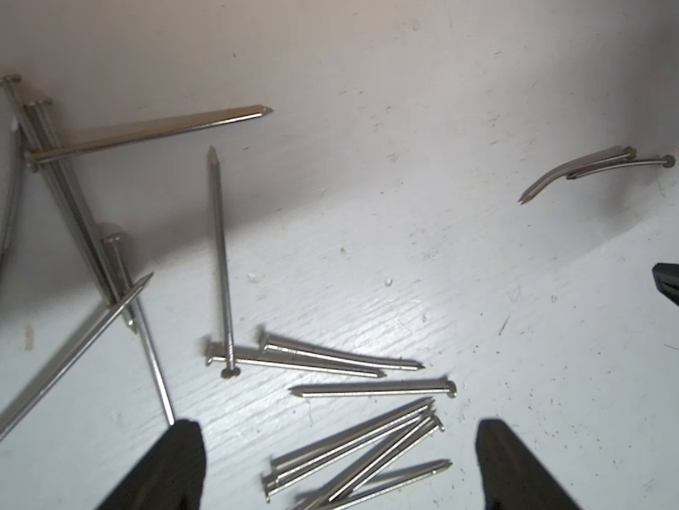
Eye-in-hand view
In the wrist camera view, aligning the jaws with the scattered nails at (221,263) takes a move of 0.04 m left and 0.00 m up.
Measured along the approach axis, the fingertips are short of the scattered nails at (221,263) by 0.06 m.
